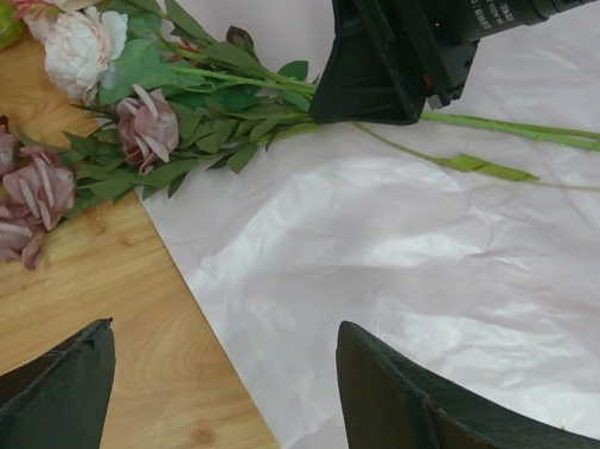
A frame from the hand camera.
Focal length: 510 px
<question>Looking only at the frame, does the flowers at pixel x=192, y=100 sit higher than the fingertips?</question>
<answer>yes</answer>
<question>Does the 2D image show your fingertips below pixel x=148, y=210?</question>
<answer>yes</answer>
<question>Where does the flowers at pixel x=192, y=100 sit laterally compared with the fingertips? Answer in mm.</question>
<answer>left: 24 millimeters</answer>
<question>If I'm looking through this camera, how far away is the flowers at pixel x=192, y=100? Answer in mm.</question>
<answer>around 344 millimeters</answer>
